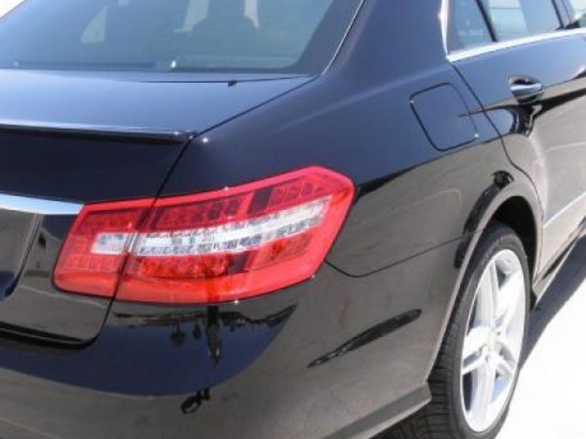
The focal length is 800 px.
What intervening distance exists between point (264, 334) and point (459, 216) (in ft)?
2.60

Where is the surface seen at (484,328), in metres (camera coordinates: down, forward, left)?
(0.34, 2.52, -0.59)

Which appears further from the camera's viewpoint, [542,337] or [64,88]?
[542,337]

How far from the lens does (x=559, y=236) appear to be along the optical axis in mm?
3113

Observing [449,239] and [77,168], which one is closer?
[77,168]

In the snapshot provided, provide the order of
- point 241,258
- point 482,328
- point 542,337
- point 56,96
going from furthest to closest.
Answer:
point 542,337, point 482,328, point 56,96, point 241,258

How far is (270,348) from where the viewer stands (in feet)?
5.37

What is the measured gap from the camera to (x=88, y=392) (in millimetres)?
1635

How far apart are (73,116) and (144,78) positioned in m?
0.32

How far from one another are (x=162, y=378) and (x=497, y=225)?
1.30m

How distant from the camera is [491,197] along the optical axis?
2.33 metres

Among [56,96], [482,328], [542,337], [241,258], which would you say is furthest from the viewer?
[542,337]

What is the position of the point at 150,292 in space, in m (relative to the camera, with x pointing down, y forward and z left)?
(0.15, 1.60, 0.29)

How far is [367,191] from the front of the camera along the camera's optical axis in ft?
6.04

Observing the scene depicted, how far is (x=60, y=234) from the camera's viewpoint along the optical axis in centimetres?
165

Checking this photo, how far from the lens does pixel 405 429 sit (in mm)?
2414

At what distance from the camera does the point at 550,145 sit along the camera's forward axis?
2.83m

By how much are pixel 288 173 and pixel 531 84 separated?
131cm

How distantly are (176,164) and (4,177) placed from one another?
0.41 m

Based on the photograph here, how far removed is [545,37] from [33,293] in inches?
84.6

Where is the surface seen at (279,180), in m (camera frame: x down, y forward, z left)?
(-0.08, 1.66, 0.03)

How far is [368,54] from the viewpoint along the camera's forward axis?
2.03 m

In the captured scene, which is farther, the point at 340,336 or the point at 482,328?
the point at 482,328
